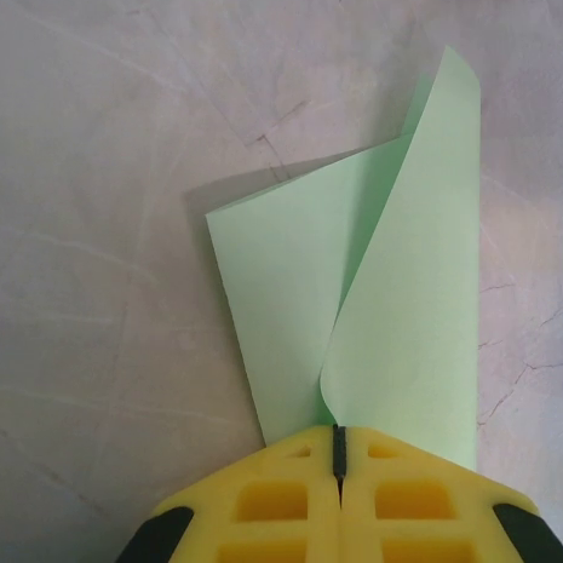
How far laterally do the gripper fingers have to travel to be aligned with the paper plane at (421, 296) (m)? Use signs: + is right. 0.018
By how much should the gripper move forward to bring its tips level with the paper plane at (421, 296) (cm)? 2.3
